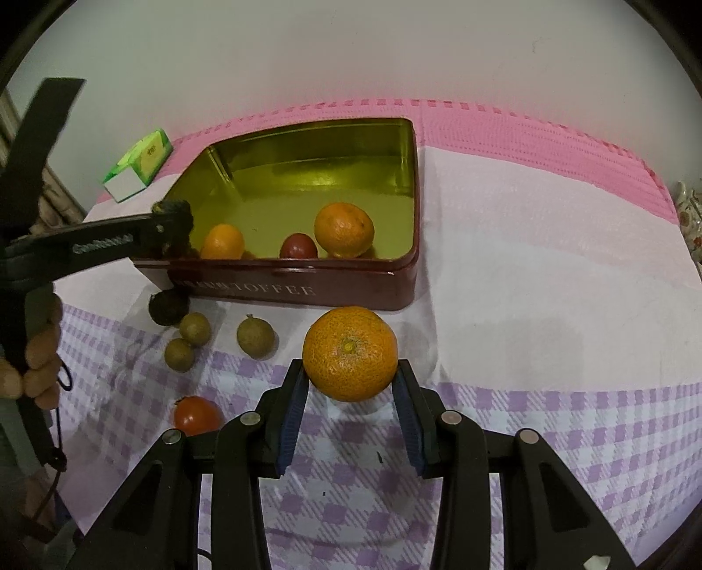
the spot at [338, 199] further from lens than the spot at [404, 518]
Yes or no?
yes
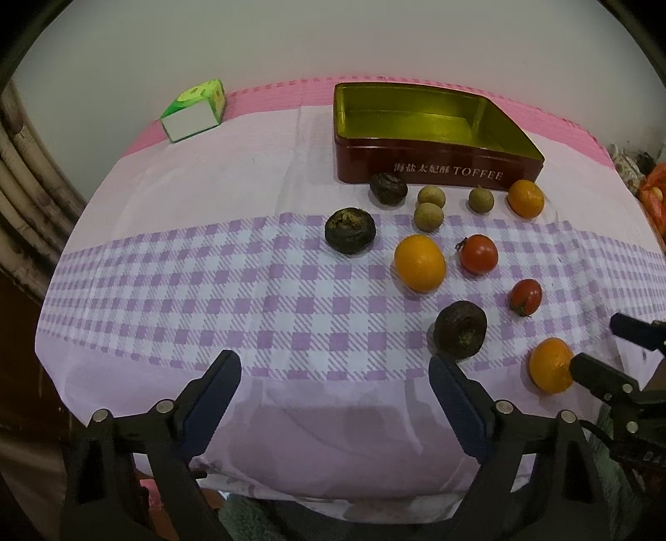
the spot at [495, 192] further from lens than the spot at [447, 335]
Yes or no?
yes
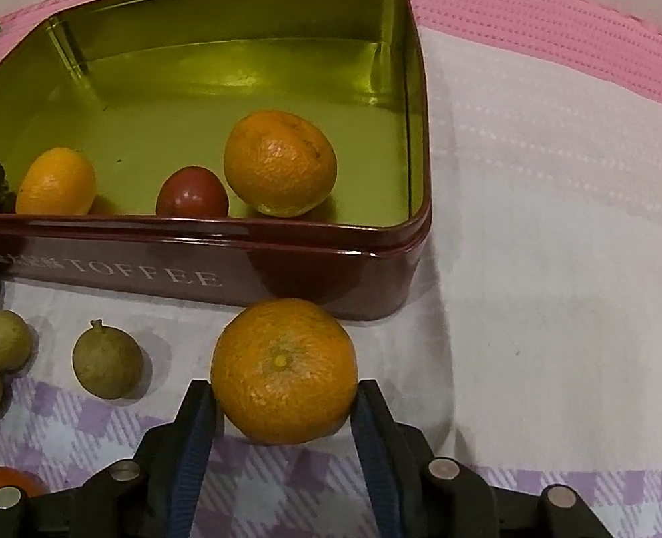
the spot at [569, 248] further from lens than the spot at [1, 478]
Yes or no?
yes
